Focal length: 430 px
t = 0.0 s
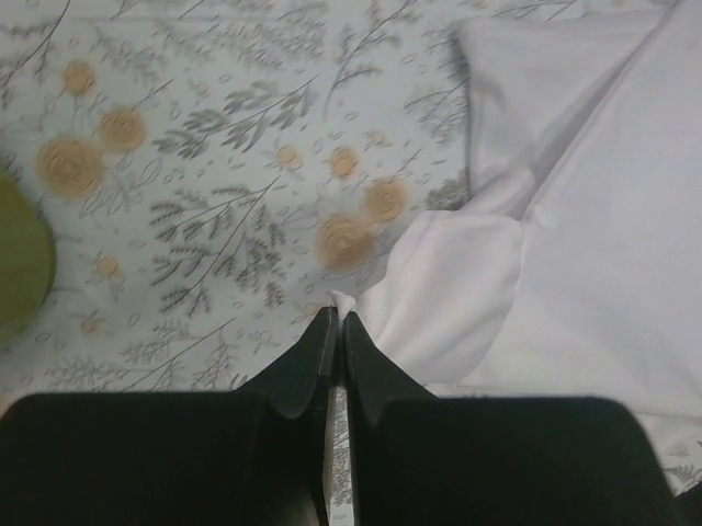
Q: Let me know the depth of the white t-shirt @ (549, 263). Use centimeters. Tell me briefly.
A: Its depth is about 28.1 cm.
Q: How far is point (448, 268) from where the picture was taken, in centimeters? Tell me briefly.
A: Roughly 24.4 cm.
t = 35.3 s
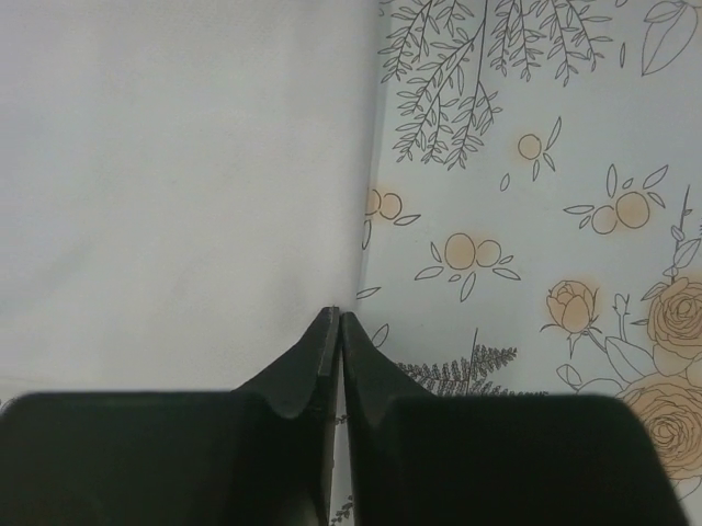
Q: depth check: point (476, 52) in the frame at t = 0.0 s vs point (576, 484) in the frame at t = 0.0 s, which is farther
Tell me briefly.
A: Probably point (476, 52) in the frame at t = 0.0 s.
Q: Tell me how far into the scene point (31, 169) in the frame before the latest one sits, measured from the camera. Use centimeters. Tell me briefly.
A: Close to 26.6 cm.
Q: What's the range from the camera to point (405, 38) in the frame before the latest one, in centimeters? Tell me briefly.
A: It's 28.9 cm away.
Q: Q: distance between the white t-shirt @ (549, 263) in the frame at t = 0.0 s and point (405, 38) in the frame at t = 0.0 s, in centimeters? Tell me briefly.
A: Estimated: 17.8 cm.
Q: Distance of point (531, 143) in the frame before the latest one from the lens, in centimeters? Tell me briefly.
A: 28.2 cm or so.
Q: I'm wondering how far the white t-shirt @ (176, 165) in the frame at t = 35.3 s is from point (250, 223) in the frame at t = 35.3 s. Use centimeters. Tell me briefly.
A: It comes to 3.4 cm.
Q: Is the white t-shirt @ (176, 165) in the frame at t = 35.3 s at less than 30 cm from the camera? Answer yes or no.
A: Yes.
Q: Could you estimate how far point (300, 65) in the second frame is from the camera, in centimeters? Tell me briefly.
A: Depth: 14.8 cm.
